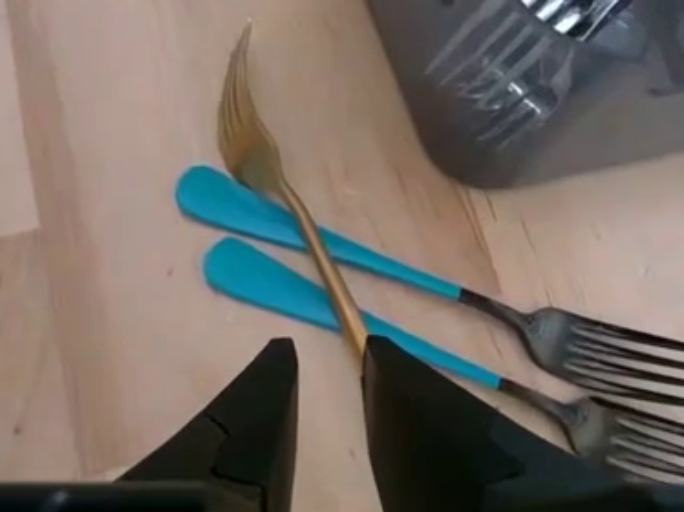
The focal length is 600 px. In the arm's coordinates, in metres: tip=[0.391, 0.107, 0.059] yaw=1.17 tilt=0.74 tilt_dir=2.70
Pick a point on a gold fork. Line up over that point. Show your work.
Gold fork: pixel (280, 187)
Spot straight below the gripper: (305, 410)
Offset right in the picture ≈ -0.008 m
Offset up in the picture ≈ 0.073 m
Picture right, in the arm's axes = (cos(yaw), sin(yaw)) = (cos(1.17), sin(1.17)) = (0.390, 0.921)
Picture up, in the arm's axes = (-sin(yaw), cos(yaw)) = (-0.921, 0.390)
Move = offset right × picture right + offset up × picture up = -0.008 × (0.390, 0.921) + 0.073 × (-0.921, 0.390) = (-0.070, 0.021) m
New position = tip + move = (0.391, 0.107) + (-0.070, 0.021) = (0.321, 0.128) m
Length of the move = √((-0.070)² + 0.021²) = 0.073 m
Already lined up (within 0.02 m)? 0.073 ≥ 0.02, so no
